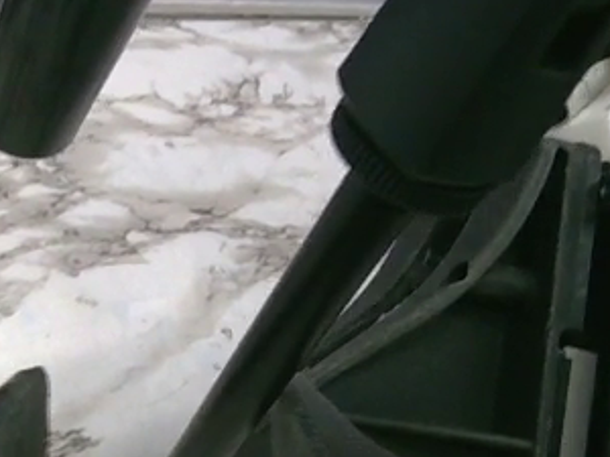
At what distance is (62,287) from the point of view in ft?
1.340

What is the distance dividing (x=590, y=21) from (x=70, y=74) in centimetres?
13.1

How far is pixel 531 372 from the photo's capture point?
0.199 meters

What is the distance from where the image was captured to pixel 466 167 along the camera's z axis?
10.1cm

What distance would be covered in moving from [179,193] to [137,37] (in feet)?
0.544

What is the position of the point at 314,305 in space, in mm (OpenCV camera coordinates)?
(1, 12, 125)

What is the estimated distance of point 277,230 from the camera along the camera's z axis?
51.2 centimetres

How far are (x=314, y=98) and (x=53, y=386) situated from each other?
0.347m

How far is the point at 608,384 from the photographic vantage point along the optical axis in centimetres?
19.8

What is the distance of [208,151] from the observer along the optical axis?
539 mm

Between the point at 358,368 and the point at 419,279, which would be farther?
the point at 419,279

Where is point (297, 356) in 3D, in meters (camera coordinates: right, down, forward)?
(-0.001, 0.021, 0.133)

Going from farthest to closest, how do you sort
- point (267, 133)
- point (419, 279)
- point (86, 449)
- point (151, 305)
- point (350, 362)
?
point (267, 133) > point (151, 305) > point (86, 449) > point (419, 279) > point (350, 362)

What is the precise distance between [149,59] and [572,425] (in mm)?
460

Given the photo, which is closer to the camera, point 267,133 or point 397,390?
point 397,390

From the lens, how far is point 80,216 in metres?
0.449

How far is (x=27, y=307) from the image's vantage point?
39.0 cm

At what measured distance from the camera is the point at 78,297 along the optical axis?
0.408 m

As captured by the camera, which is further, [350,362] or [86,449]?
[86,449]

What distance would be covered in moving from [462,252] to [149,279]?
10.34 inches

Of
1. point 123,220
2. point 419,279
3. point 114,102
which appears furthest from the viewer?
point 114,102

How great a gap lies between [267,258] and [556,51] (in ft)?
1.307

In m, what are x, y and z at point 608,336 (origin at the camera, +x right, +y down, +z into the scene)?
(0.072, 0.026, 0.201)
